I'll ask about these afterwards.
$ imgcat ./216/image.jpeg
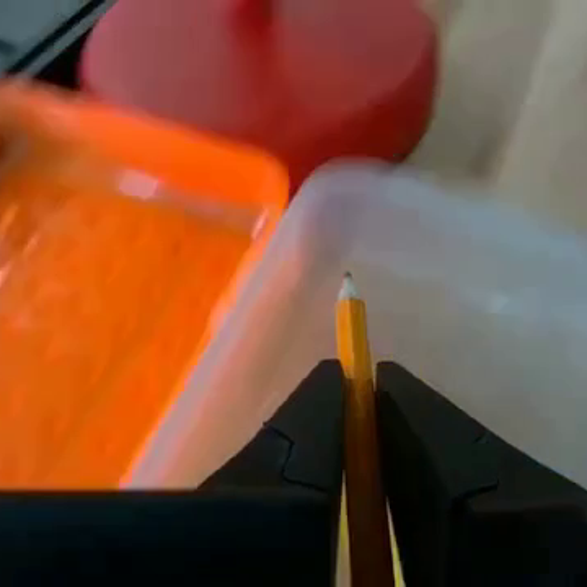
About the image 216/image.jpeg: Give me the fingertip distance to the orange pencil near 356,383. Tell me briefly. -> Distance is 0.5 inches.
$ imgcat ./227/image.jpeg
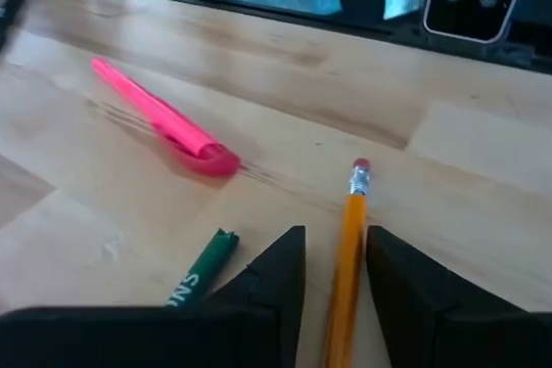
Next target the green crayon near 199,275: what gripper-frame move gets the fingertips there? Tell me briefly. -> 1.7 inches to the left, 0.2 inches down and 0.4 inches back in the gripper frame.
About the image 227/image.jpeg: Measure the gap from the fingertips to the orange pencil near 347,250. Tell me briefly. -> roughly 0.2 inches
